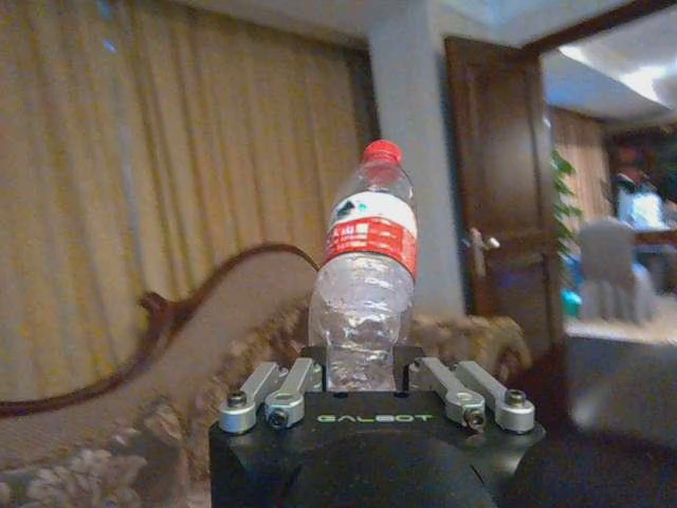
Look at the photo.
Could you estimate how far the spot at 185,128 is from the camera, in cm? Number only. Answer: 208.8
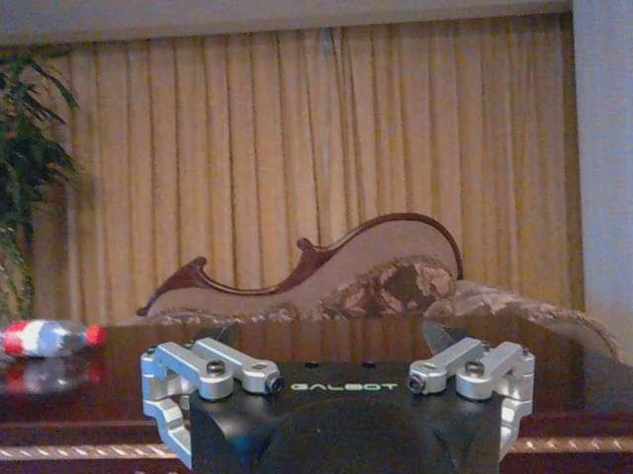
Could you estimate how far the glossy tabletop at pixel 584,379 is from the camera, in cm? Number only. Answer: 48.0
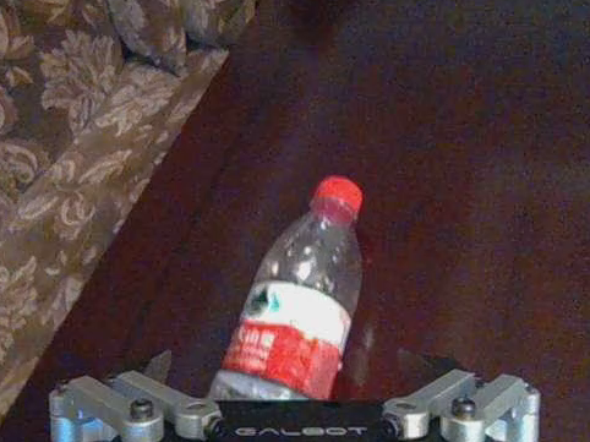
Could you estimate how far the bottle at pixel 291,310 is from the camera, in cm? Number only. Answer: 26.7
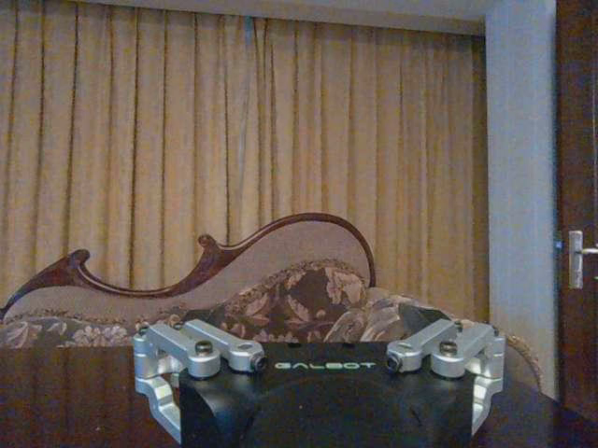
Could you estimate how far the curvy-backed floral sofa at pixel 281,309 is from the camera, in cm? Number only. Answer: 142.4
